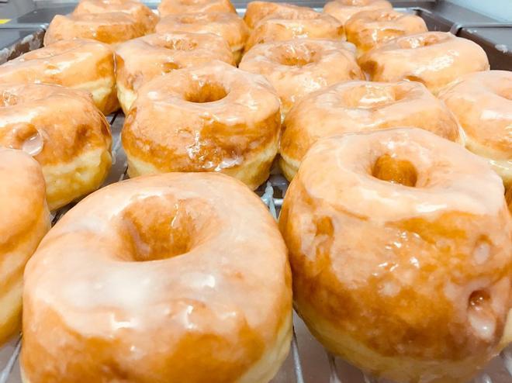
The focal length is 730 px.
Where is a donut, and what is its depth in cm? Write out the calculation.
Position in the image: (360, 115)
Endpoints: (282, 129), (441, 101)
Span in pixels = sqrt((441 - 282)**2 + (129 - 101)**2) = 161 px
Real span ~ 8.8 cm
Depth = focal length * real span / span in pixels = 730 * 8.8 / 161 = 39.9 cm
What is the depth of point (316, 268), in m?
0.303
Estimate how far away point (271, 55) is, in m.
0.498
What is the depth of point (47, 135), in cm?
38.8
